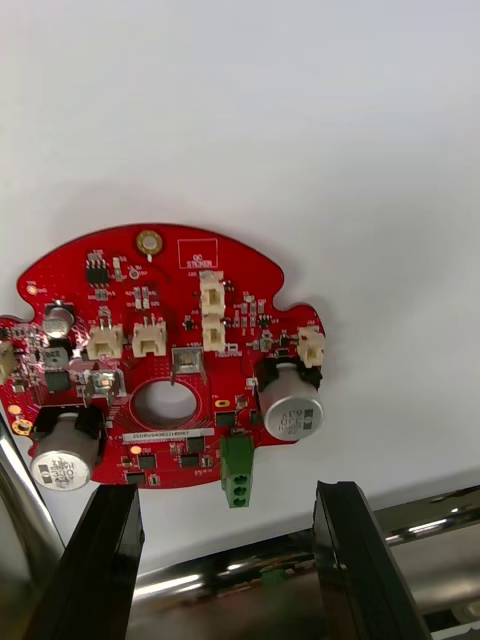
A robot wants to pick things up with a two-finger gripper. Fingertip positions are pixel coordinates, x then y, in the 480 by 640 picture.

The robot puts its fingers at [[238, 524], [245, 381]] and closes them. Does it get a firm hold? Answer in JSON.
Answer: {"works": false, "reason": "blocked"}

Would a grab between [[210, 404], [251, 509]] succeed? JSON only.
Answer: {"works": true}

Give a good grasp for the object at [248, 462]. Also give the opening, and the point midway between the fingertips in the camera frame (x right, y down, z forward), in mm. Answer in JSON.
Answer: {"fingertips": [[186, 462], [283, 462]], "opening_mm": 31, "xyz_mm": [2, 48, 124]}

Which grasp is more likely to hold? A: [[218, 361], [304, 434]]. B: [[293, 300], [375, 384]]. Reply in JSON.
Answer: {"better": "A", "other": "slips"}

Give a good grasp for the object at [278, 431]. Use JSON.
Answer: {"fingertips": [[234, 370], [334, 390]]}

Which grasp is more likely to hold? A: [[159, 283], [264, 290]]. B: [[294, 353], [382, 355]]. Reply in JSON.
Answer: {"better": "A", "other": "misses"}

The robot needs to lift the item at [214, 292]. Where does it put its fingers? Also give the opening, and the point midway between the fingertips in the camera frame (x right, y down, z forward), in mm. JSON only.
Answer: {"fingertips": [[171, 303], [251, 301]], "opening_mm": 20, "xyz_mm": [-5, -2, 99]}

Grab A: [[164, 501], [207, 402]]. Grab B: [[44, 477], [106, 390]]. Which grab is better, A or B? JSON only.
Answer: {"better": "B", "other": "misses"}

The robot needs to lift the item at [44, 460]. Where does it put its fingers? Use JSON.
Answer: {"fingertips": [[45, 501], [107, 356]]}

